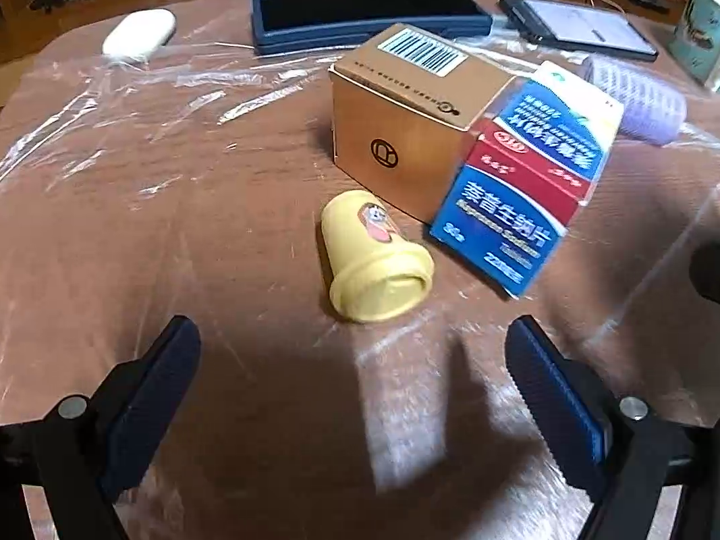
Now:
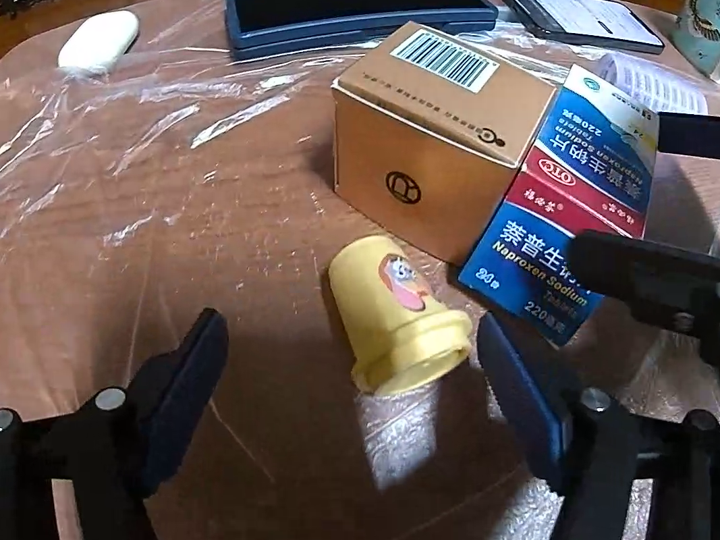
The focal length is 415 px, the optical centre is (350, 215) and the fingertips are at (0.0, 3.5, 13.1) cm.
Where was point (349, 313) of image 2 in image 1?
[332, 249]
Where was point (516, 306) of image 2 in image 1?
[478, 257]
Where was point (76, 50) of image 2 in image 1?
[119, 41]
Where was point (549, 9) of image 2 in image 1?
[545, 19]
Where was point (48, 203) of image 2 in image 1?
[90, 165]
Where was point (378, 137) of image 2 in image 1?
[364, 110]
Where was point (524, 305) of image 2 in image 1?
[484, 256]
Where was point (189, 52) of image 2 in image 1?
[219, 47]
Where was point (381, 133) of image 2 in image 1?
[366, 108]
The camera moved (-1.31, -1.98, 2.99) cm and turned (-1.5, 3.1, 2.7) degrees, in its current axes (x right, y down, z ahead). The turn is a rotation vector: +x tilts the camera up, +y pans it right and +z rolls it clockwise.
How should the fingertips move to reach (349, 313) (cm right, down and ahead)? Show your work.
In image 1: (332, 249)
Lens distortion: small
Corrected for the turn = (332, 249) rotated by (1.5, -3.1, -2.7) degrees = (311, 240)
Disparity in y = 240 − 313 = -73 px
Pixels from centre = 240 − 215 = 25 px
Depth = (focal length × move down − pixels from centre × move ahead) ÷ disparity = (415 × (-1.98) − 25 × 2.99) ÷ (-73) = (-821.7 − 74.75) ÷ (-73) = -896.45 ÷ (-73) = 12.3 cm
Right of the camera = (x − centre x) × depth ÷ focal length = (349 − 350) × 12.3 ÷ 415 = 0.0 cm
Down from the camera = (y − centre y) × depth ÷ focal length = (313 − 215) × 12.3 ÷ 415 = 2.9 cm
Offset = (right, down, depth) − fingertips = (0.0, 2.9, 12.3) − (0.0, 3.5, 13.1) = (0.0, -0.6, -0.8) cm
Between the fingers? yes
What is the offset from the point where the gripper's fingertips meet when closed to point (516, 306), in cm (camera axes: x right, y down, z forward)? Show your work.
In image 1: (478, 257)
Lens distortion: small
Corrected for the turn = (478, 257) rotated by (1.5, -3.1, -2.7) degrees = (455, 240)
Disparity in y = 240 − 306 = -66 px
Pixels from centre = 240 − 215 = 25 px
Depth = (focal length × move down − pixels from centre × move ahead) ÷ disparity = (415 × (-1.98) − 25 × 2.99) ÷ (-66) = (-821.7 − 74.75) ÷ (-66) = -896.45 ÷ (-66) = 13.6 cm
Right of the camera ≈ 5.9 cm
Down from the camera ≈ 3.2 cm
Offset = (right, down, depth) − fingertips = (5.9, 3.2, 13.6) − (0.0, 3.5, 13.1) = (5.9, -0.3, 0.5) cm
Between the fingers? no
